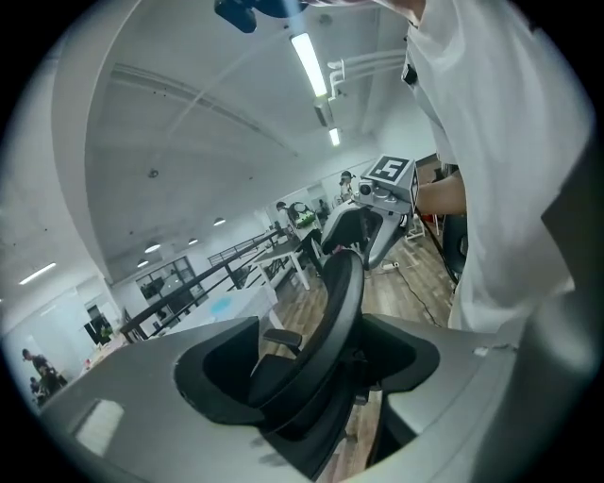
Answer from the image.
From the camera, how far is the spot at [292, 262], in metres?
3.55

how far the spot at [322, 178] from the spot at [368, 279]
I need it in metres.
4.20

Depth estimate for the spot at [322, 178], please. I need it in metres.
4.92

